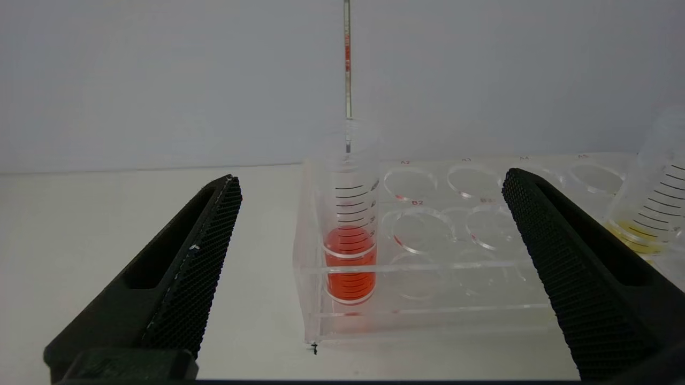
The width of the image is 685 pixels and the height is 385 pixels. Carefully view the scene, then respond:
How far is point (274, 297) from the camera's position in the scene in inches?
8.78

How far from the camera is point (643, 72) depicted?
28.7cm

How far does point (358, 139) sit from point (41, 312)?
0.850 feet

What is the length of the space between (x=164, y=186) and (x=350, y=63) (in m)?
0.195

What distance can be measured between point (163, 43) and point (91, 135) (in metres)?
0.117

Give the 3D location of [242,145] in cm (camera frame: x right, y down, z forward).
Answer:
(-9.4, -4.7, 31.8)

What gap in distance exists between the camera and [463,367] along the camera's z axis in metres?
0.188

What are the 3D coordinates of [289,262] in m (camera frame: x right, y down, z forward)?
(-0.039, 0.046, 0.245)

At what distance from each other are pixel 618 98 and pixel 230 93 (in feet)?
1.092

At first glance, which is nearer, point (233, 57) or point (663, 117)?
point (233, 57)

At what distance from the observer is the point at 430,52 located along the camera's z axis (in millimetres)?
268

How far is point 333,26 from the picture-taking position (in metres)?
0.253

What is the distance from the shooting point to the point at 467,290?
0.689ft

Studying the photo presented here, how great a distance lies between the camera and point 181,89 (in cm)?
28.1

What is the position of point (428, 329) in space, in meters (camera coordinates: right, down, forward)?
(0.049, 0.078, 0.204)

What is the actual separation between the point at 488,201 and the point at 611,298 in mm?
206

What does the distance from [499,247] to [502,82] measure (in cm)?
14.3

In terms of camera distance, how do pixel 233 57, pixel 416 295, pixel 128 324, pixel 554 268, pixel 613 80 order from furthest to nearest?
pixel 613 80 → pixel 233 57 → pixel 416 295 → pixel 554 268 → pixel 128 324

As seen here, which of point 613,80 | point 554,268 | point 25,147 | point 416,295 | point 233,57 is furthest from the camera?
point 25,147

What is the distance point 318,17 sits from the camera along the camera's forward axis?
24.8cm

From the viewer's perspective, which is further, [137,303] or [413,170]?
[413,170]

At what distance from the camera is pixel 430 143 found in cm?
32.2

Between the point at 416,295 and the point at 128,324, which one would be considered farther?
the point at 416,295
